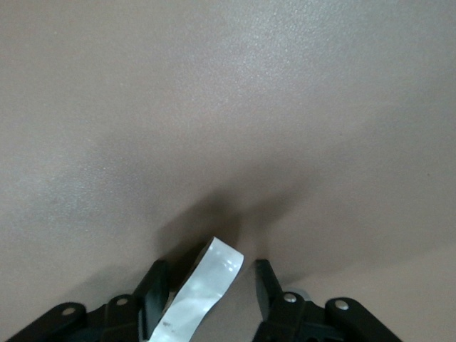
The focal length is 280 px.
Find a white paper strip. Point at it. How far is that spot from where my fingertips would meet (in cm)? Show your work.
Where the fingertips would meet: pixel (211, 272), depth ≈ 16.4 cm
White paper strip: pixel (217, 268), depth ≈ 13.1 cm
Forward = object depth - fingertip depth = 13.1 - 16.4 = -3.3 cm
Right of the fingertips ≈ 0.5 cm
Down from the fingertips ≈ -1.4 cm
Straight-line distance = √(forward² + right² + down²) = √((-3.3)² + 0.5² + (-1.4)²) = 3.6 cm
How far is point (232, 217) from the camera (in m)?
0.145
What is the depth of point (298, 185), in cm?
14.1
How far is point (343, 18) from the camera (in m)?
0.124
